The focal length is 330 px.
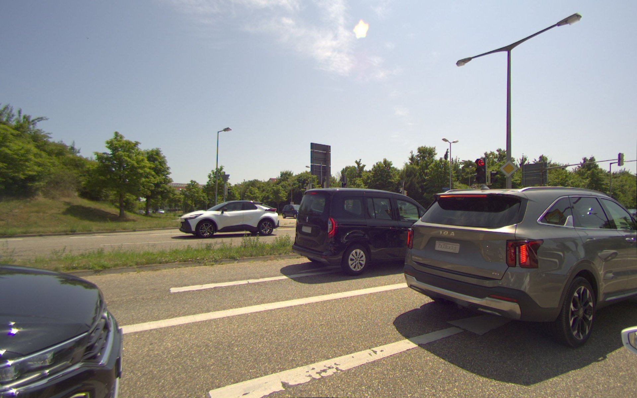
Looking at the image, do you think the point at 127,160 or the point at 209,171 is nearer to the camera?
the point at 127,160

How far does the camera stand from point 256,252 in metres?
8.58

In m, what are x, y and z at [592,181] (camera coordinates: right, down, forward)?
(51.00, -3.55, 61.39)

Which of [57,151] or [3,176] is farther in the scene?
[57,151]

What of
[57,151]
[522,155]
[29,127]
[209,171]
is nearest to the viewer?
[29,127]

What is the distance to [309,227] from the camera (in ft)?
22.8

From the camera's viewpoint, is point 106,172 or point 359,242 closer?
point 359,242

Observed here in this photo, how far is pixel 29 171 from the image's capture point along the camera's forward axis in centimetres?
2148

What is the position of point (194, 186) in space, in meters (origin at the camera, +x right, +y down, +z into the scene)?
(-19.87, -2.20, 51.37)

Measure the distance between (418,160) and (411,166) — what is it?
2.00 metres

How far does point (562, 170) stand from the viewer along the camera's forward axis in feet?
183

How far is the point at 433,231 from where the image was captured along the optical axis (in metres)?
4.04

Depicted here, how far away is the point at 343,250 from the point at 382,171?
55447mm

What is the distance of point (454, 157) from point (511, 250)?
6562 centimetres

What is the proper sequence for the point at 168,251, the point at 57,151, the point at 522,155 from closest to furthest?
the point at 168,251 → the point at 57,151 → the point at 522,155

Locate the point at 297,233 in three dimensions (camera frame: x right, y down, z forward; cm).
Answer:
(-53, 69, 723)

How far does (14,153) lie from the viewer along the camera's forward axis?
23.9 metres

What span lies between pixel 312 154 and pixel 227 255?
21418mm

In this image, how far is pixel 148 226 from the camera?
61.7 ft

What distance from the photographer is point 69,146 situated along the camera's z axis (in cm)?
3831

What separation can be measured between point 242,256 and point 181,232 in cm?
828

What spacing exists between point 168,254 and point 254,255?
2.01 m

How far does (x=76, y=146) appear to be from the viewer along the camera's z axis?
3838 cm
